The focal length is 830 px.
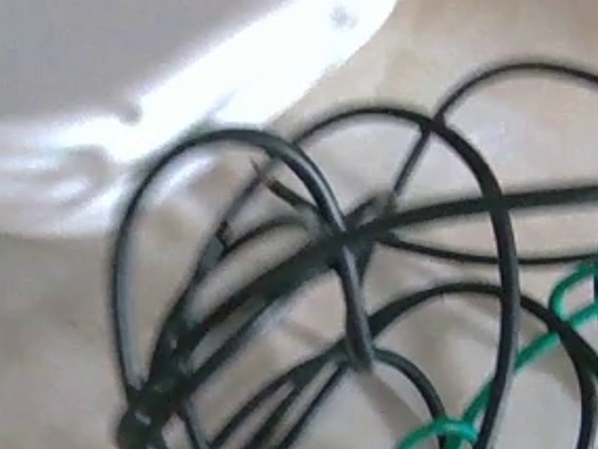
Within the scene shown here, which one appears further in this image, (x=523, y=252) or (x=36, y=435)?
(x=523, y=252)

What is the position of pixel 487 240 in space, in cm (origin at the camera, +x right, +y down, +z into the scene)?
(4.5, 0.4, 20.4)

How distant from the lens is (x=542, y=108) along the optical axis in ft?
0.727

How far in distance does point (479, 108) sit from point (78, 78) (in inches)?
4.05

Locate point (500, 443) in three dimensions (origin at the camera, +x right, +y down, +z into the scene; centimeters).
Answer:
(4.4, 4.9, 18.2)

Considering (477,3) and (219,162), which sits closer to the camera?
(219,162)

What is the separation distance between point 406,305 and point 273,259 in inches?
1.29

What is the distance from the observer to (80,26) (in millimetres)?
218

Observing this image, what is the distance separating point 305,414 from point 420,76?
9.6 cm

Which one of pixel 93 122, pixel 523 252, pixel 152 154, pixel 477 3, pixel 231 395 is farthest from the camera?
pixel 477 3

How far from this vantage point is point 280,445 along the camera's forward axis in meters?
0.176

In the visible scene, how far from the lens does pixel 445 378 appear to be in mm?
188

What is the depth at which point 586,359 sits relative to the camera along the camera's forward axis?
184 mm

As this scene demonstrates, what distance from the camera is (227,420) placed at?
17.7 cm

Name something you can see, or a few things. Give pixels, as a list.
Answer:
- cables (359, 426)

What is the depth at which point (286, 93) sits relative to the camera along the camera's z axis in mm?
197

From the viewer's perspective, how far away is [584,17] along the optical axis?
23.5cm
